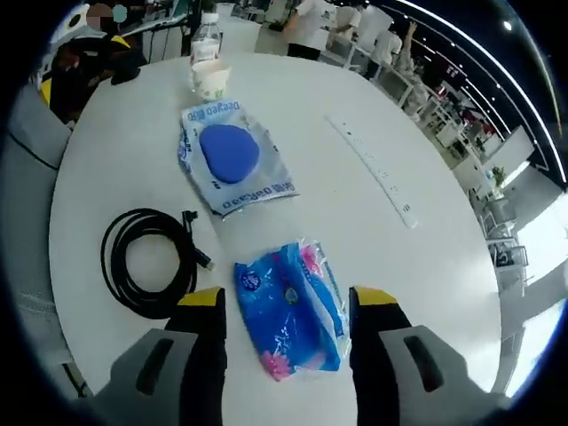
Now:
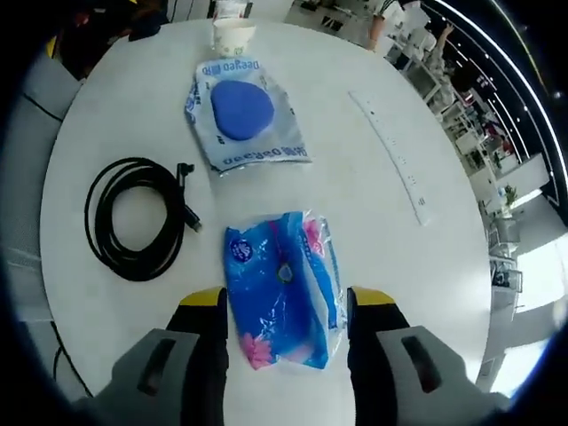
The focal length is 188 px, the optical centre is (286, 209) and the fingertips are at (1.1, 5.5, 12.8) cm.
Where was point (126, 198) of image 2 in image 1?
[137, 246]
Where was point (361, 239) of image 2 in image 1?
[356, 252]
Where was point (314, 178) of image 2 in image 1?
[304, 207]
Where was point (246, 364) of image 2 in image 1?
[268, 377]
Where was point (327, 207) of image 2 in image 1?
[320, 230]
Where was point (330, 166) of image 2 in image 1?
[317, 192]
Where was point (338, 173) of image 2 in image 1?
[325, 197]
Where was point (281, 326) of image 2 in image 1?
[294, 340]
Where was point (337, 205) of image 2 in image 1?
[328, 226]
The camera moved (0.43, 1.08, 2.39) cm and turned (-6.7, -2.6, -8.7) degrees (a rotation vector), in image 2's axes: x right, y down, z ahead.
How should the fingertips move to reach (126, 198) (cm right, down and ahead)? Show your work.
In image 1: (137, 246)
Lens distortion: too large to triangulate
Depth: about 15.8 cm
Right of the camera: about -18.5 cm
Down from the camera: about -1.3 cm
Offset = (right, down, depth) - fingertips = (-18.5, -1.3, 15.8) - (1.1, 5.5, 12.8) = (-19.6, -6.8, 3.0) cm
Between the fingers? no
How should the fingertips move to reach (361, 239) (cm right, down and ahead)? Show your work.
In image 1: (356, 252)
Lens distortion: small
With the camera's turn undone = (356, 252) rotated by (6.7, 2.6, 8.7) degrees = (358, 241)
Shift in x = 358 - 361 = -3 px, too small to triangulate
Depth: about 22.6 cm
Right of the camera: about 9.6 cm
Down from the camera: about 3.8 cm
Offset = (right, down, depth) - fingertips = (9.6, 3.8, 22.6) - (1.1, 5.5, 12.8) = (8.5, -1.7, 9.8) cm
Between the fingers? no
